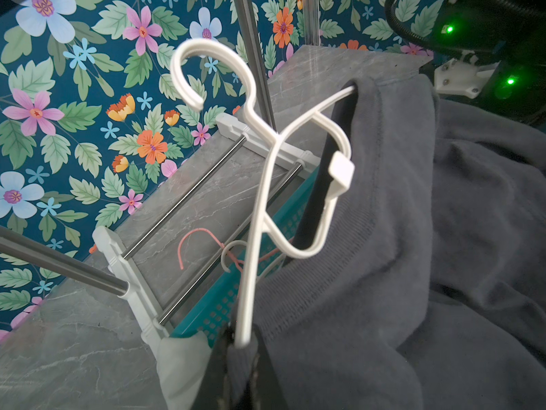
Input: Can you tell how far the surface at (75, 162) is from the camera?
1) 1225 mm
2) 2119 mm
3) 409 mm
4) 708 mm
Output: 3
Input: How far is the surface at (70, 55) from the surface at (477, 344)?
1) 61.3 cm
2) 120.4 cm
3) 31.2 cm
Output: 1
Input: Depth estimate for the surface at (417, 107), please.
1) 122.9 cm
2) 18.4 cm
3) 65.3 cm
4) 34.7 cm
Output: 2
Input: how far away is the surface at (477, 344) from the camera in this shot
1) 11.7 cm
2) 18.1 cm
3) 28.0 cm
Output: 2
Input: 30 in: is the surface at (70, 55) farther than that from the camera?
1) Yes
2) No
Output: 2
